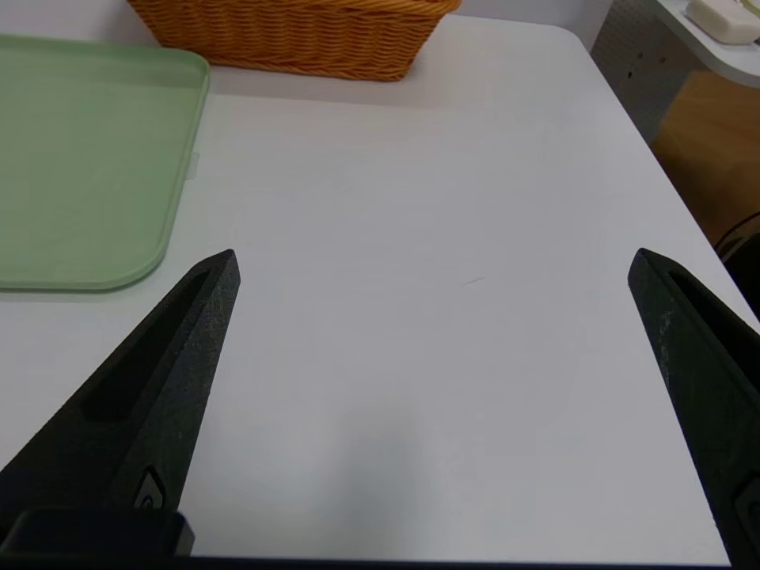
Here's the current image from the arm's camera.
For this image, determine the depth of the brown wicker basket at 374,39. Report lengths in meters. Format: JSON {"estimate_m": 0.438}
